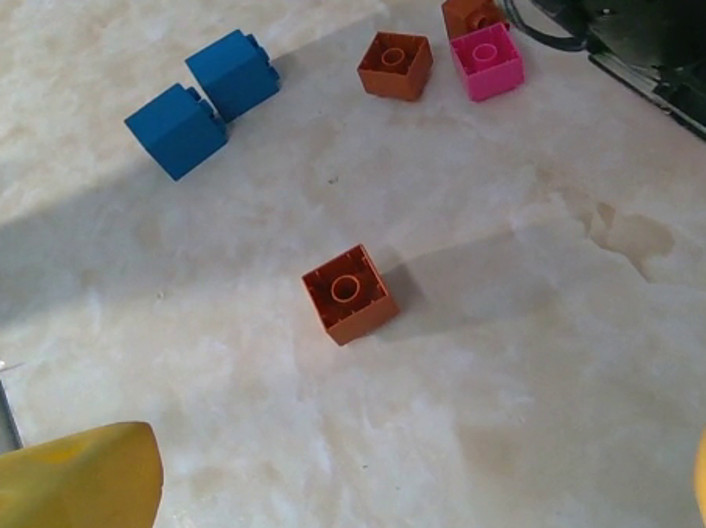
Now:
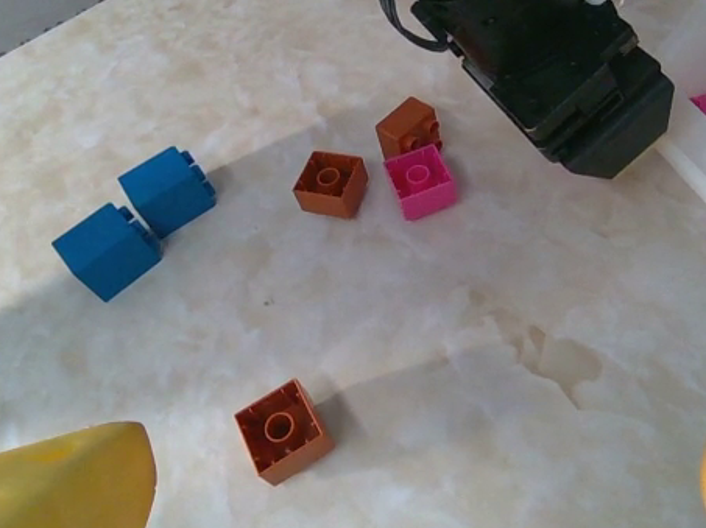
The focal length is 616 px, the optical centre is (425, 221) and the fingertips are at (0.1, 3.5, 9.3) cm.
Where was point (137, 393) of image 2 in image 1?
[208, 263]
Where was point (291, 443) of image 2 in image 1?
[357, 304]
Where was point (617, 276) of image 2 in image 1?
[693, 155]
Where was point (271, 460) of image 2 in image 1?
[338, 318]
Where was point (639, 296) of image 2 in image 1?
out of view
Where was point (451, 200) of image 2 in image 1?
[518, 81]
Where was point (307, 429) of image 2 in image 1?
[373, 290]
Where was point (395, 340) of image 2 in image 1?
[459, 215]
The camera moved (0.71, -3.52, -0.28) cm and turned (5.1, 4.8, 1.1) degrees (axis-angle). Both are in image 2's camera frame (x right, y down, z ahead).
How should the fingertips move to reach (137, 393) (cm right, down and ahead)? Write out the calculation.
In image 1: (208, 263)
Lens distortion: small
With the camera's turn undone = (208, 263) rotated by (-5.1, -4.8, -1.1) degrees = (147, 326)
Parallax in y = 326 − 393 = -67 px
Pixels from centre = 326 − 221 = 105 px
Depth = (focal length × move down − pixels from centre × move ahead) ÷ parallax = (616 × (-3.52) − 105 × (-0.28)) ÷ (-67) = (-2168.32 − (-29.4)) ÷ (-67) = -2138.92 ÷ (-67) = 31.9 cm
Right of the camera ≈ -15.1 cm
Down from the camera ≈ 9.0 cm
From the fingertips = (right, down, depth) − fingertips = (-15.1, 9.0, 31.9) − (0.1, 3.5, 9.3) = (-15.2, 5.5, 22.6) cm
Between the fingers? no
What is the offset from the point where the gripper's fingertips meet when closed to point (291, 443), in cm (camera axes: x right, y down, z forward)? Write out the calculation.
In image 1: (357, 304)
Lens distortion: small
With the camera's turn undone = (357, 304) rotated by (-5.1, -4.8, -1.1) degrees = (305, 364)
Parallax in y = 364 − 443 = -79 px
Pixels from centre = 364 − 221 = 143 px
Depth = (focal length × move down − pixels from centre × move ahead) ÷ parallax = (616 × (-3.52) − 143 × (-0.28)) ÷ (-79) = (-2168.32 − (-40.04)) ÷ (-79) = -2128.28 ÷ (-79) = 26.9 cm
Right of the camera = (x − centre x) × depth ÷ focal length = (291 − 425) × 26.9 ÷ 616 = -5.9 cm
Down from the camera = (y − centre y) × depth ÷ focal length = (443 − 221) × 26.9 ÷ 616 = 9.7 cm
From the fingertips = (right, down, depth) − fingertips = (-5.9, 9.7, 26.9) − (0.1, 3.5, 9.3) = (-6.0, 6.2, 17.6) cm
Between the fingers? no
